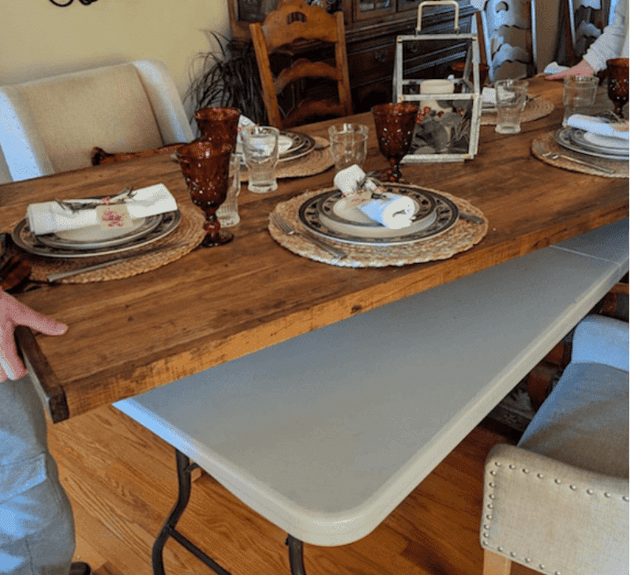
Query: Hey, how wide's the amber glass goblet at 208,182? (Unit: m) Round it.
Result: 0.07 meters.
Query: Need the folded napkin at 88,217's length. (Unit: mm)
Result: 251 millimeters.
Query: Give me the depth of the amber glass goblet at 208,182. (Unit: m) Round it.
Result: 1.73 meters.
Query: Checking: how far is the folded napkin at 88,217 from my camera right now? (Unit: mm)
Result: 1823 millimeters.
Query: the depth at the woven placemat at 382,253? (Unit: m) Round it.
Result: 1.72 meters.
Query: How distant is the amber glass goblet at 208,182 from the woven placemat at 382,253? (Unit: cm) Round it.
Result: 30 centimeters.
